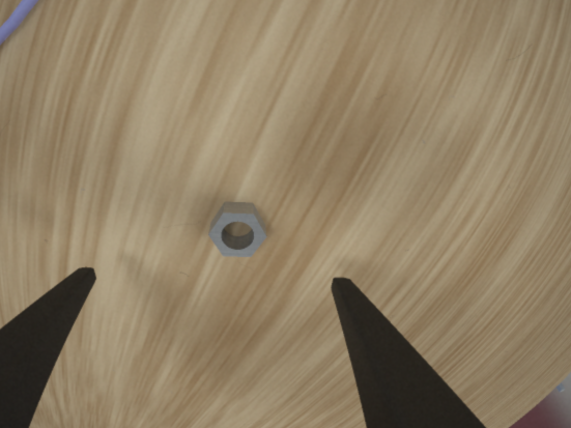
The gap between the jaw tips and the nut is about 0.018 m.
The straight-line distance between the gripper tips and the spot at x=235, y=89 is 0.058 m.
To point right at the spot at x=215, y=240, I need to shift 0.001 m right and 0.008 m up.
Depth-wise, along the approach, the spot at x=215, y=240 lies in front of the fingers by 0.011 m.
